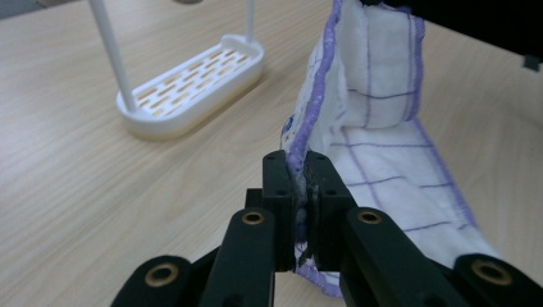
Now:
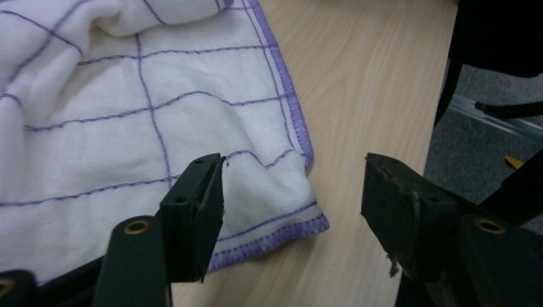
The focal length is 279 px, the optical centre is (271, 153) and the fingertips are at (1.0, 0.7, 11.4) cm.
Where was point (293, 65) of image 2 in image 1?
[447, 161]
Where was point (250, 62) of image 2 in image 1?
[418, 156]
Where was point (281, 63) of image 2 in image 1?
[439, 159]
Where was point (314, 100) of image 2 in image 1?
[467, 189]
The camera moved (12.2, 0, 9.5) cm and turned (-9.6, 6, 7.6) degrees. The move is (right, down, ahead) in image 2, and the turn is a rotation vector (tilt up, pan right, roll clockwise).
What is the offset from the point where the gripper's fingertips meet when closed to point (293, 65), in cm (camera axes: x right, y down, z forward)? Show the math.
Match in image 1: (447, 161)
Lens distortion: small
With the camera's turn undone = (447, 161) rotated by (9.6, -6, -7.6) degrees = (407, 94)
Shift in x = 407 - 293 = 114 px
Pixels from centre = 407 - 271 = 136 px
Depth = (focal length · move right - pixels from centre · move ahead) / shift = (279 · 12.2 - 136 · 9.5) / 114 = (3403.8 - 1292) / 114 = 2111.8 / 114 = 18.5 cm
Right of the camera = (x - centre x) · depth / focal length = (293 - 271) · 18.5 / 279 = 1.5 cm
Down from the camera = (y - centre y) · depth / focal length = (65 - 153) · 18.5 / 279 = -5.8 cm
Offset = (right, down, depth) - fingertips = (1.5, -5.8, 18.5) - (1.0, 0.7, 11.4) = (0.5, -6.5, 7.1) cm
Between the fingers? no
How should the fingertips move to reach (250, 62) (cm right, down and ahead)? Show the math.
Match in image 1: (418, 156)
Lens distortion: small
With the camera's turn undone = (418, 156) rotated by (9.6, -6, -7.6) degrees = (381, 93)
Shift in x = 381 - 250 = 131 px
Pixels from centre = 381 - 271 = 110 px
Depth = (focal length · move right - pixels from centre · move ahead) / shift = (279 · 12.2 - 110 · 9.5) / 131 = (3403.8 - 1045) / 131 = 2358.8 / 131 = 18.0 cm
Right of the camera = (x - centre x) · depth / focal length = (250 - 271) · 18.0 / 279 = -1.4 cm
Down from the camera = (y - centre y) · depth / focal length = (62 - 153) · 18.0 / 279 = -5.9 cm
Offset = (right, down, depth) - fingertips = (-1.4, -5.9, 18.0) - (1.0, 0.7, 11.4) = (-2.4, -6.6, 6.6) cm
Between the fingers? no
